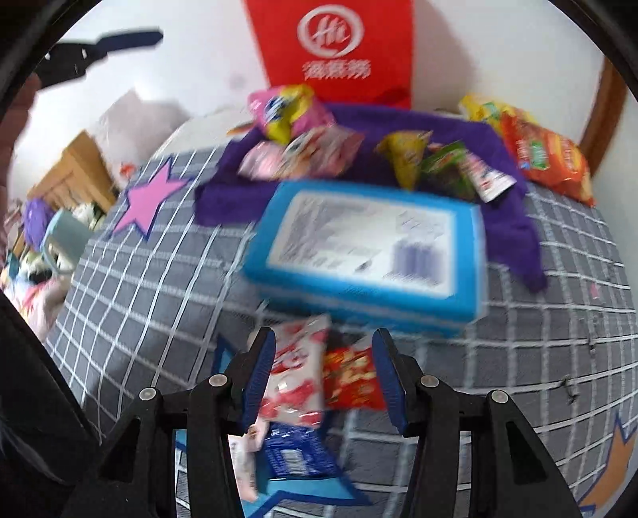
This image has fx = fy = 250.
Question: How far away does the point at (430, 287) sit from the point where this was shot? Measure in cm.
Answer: about 13.2 centimeters

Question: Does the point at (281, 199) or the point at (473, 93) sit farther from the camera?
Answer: the point at (473, 93)

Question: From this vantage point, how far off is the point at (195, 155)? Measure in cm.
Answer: about 33.4 centimeters

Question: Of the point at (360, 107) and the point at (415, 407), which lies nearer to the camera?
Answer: the point at (415, 407)

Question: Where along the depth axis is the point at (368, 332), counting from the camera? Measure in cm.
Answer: about 17.6 centimeters

